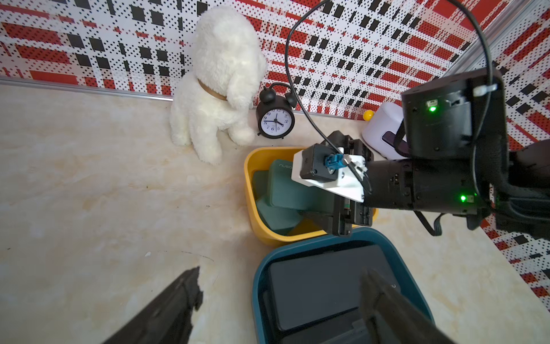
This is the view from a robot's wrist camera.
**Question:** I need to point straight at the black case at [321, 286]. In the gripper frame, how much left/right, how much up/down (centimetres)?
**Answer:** It's 5.7 centimetres to the right and 15.1 centimetres down.

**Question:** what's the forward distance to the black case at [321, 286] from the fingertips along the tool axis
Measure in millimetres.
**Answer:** 98 millimetres ahead.

